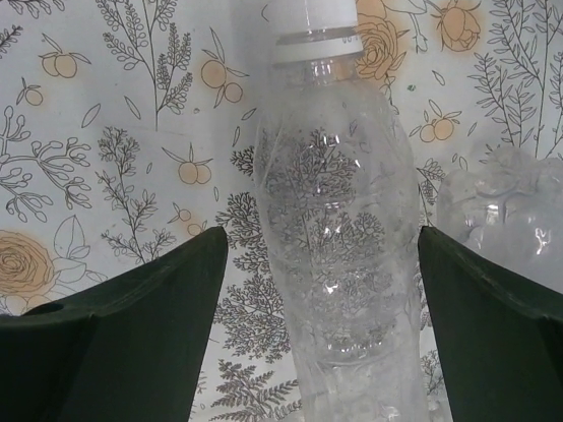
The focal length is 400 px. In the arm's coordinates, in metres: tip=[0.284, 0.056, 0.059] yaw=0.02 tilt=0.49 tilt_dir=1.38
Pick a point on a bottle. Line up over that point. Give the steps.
Bottle: at (335, 177)
Going straight down, the gripper lands at: (317, 208)
Error right in the picture ≈ 0.008 m
Error up in the picture ≈ 0.013 m
Picture right, in the arm's axes = (cos(yaw), sin(yaw)) = (cos(0.02), sin(0.02)) = (1.000, 0.020)
Picture up, in the arm's axes = (-sin(yaw), cos(yaw)) = (-0.020, 1.000)
Move = error right * picture right + error up * picture up = 0.008 * (1.000, 0.020) + 0.013 * (-0.020, 1.000) = (0.008, 0.013) m
Target = tip + move = (0.284, 0.056) + (0.008, 0.013) = (0.292, 0.069) m
Distance to move = sqrt(0.008^2 + 0.013^2) = 0.015 m
Lined up before moving (within 0.02 m)? 0.015 < 0.02, so yes
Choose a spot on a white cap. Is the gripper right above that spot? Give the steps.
White cap: at (312, 9)
Going straight down, the gripper lands at: (317, 208)
Error right in the picture ≈ 0.000 m
Error up in the picture ≈ 0.077 m
Picture right, in the arm's axes = (cos(yaw), sin(yaw)) = (cos(0.02), sin(0.02)) = (1.000, 0.020)
Picture up, in the arm's axes = (-sin(yaw), cos(yaw)) = (-0.020, 1.000)
Move = error right * picture right + error up * picture up = 0.000 * (1.000, 0.020) + 0.077 * (-0.020, 1.000) = (-0.002, 0.077) m
Target = tip + move = (0.284, 0.056) + (-0.002, 0.077) = (0.282, 0.133) m
Distance to move = sqrt((-0.002)^2 + 0.077^2) = 0.077 m
Lined up (within 0.02 m)? 0.077 >= 0.02, so no
